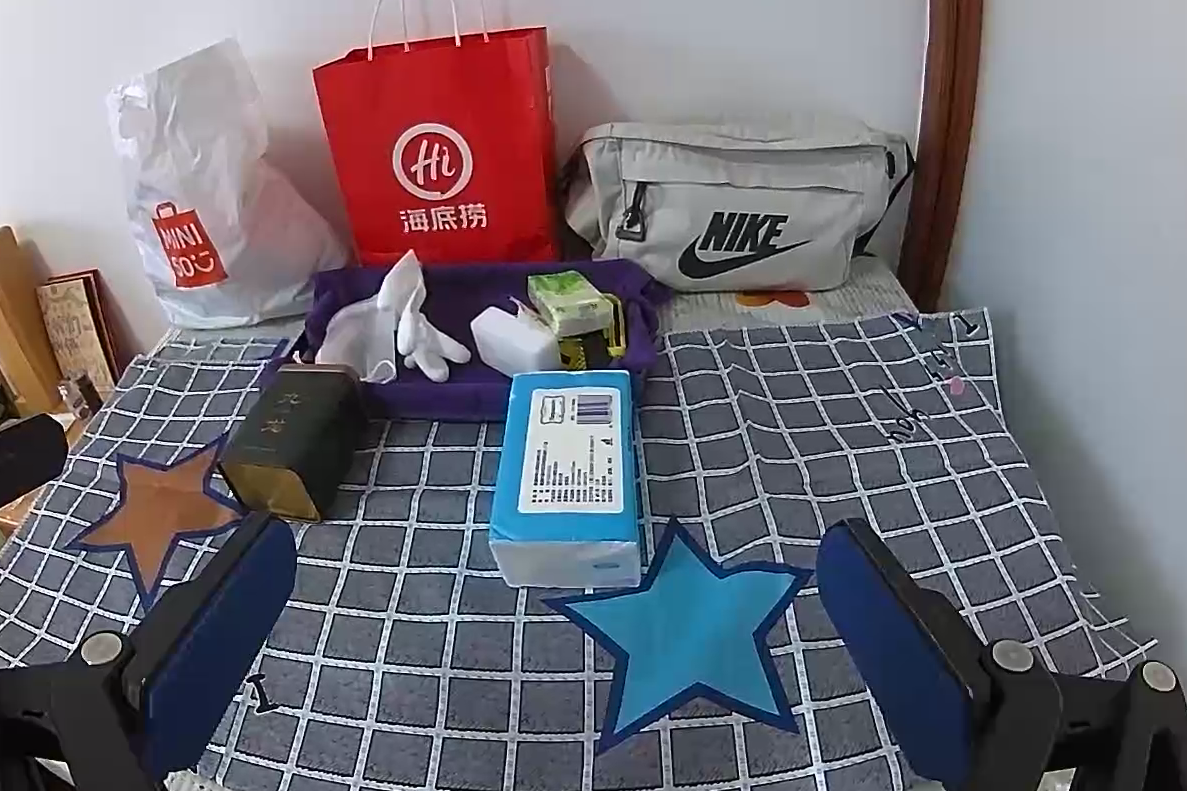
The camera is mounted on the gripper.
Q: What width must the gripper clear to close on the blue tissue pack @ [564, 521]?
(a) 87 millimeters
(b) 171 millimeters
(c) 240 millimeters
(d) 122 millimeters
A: (a) 87 millimeters
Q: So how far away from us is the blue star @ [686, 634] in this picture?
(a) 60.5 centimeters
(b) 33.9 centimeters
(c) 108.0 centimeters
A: (b) 33.9 centimeters
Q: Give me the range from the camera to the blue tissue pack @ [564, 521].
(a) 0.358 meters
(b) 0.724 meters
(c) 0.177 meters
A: (a) 0.358 meters
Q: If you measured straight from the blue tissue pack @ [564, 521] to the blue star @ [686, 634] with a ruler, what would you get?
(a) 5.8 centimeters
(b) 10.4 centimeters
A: (b) 10.4 centimeters
